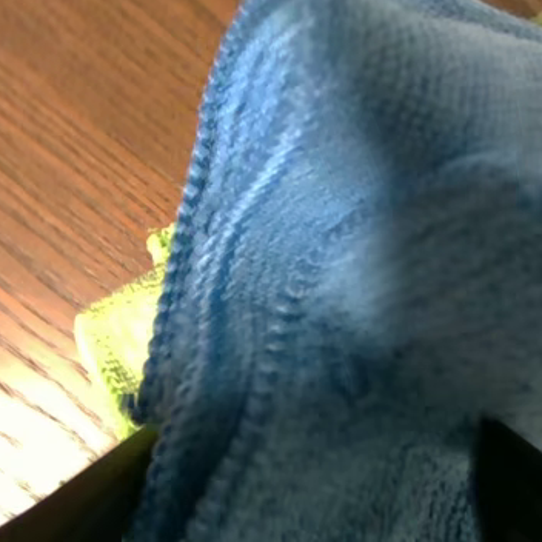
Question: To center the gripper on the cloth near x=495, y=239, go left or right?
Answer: right

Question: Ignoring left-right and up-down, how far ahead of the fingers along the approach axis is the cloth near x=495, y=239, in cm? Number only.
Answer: 2.3

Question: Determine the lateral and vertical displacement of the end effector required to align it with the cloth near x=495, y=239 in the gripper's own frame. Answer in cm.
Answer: 3.6 to the right / 3.2 up

